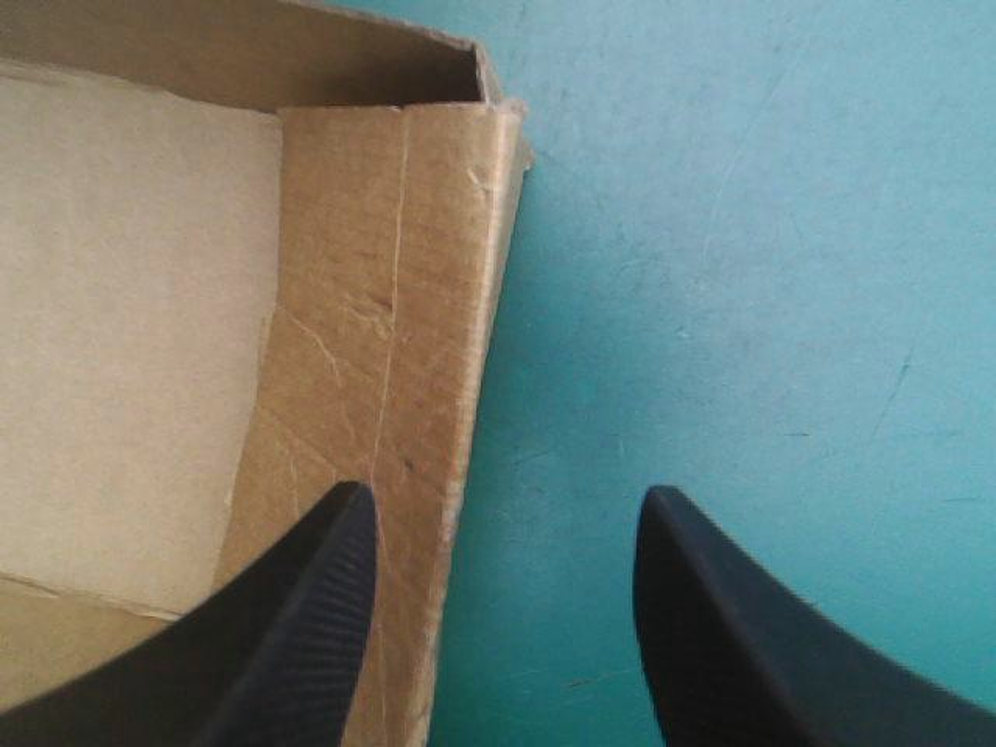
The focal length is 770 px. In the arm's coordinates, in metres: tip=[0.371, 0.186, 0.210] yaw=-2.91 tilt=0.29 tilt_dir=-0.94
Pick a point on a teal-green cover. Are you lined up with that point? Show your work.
Teal-green cover: pixel (747, 234)
Going straight down, the gripper lands at: (545, 398)
Gap right in the image ~ 0.061 m
Gap up in the image ~ 0.054 m
Image right, in the arm's axes = (cos(yaw), sin(yaw)) = (cos(-2.91), sin(-2.91)) = (-0.973, -0.230)
Image up, in the arm's axes = (-sin(yaw), cos(yaw)) = (0.230, -0.973)
Move = gap right * image right + gap up * image up = 0.061 * (-0.973, -0.230) + 0.054 * (0.230, -0.973) = (-0.047, -0.067) m
Target = tip + move = (0.371, 0.186) + (-0.047, -0.067) = (0.324, 0.119) m
Distance to move = sqrt((-0.047)**2 + (-0.067)**2) = 0.082 m
Lined up (within 0.02 m)? 0.082 >= 0.02, so no
